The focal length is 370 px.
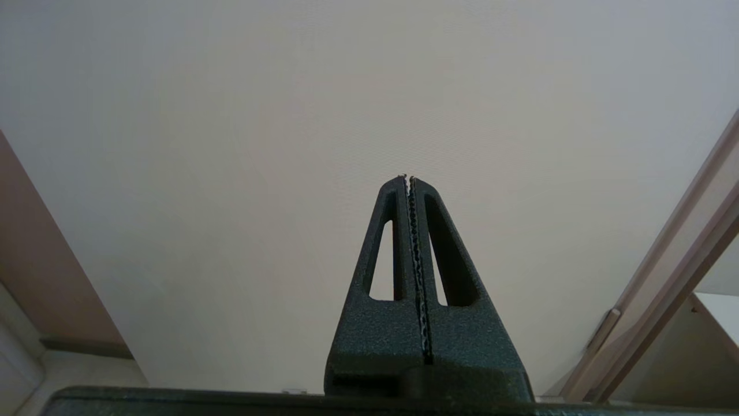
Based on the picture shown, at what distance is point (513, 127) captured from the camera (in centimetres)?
45.7

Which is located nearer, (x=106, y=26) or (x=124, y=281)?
(x=106, y=26)

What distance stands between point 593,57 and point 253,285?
1.943 ft

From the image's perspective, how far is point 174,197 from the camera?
0.542 metres

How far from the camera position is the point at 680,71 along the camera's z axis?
40.9 cm

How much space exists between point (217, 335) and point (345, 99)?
56.4cm

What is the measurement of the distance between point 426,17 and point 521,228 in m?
0.331

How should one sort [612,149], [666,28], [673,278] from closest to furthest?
[666,28], [612,149], [673,278]

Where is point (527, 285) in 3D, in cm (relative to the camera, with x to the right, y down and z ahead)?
(26.9, 12.8, 63.6)

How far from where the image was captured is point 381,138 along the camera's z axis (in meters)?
0.475

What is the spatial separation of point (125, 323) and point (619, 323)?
0.944 m

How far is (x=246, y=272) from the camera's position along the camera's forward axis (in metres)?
0.631

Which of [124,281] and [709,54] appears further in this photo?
[124,281]

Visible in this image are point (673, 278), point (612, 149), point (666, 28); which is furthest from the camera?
point (673, 278)

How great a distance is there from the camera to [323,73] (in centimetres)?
42.6

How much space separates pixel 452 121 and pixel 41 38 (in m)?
0.481

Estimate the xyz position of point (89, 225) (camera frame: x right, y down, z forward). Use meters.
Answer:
(-0.441, 0.023, 0.582)

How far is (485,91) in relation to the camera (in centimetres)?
43.1

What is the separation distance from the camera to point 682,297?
0.597 m

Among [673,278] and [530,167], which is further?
[673,278]

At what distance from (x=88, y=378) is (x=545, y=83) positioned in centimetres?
114.0

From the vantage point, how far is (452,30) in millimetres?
393

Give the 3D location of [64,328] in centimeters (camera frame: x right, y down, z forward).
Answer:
(-75.0, 28.9, 90.9)
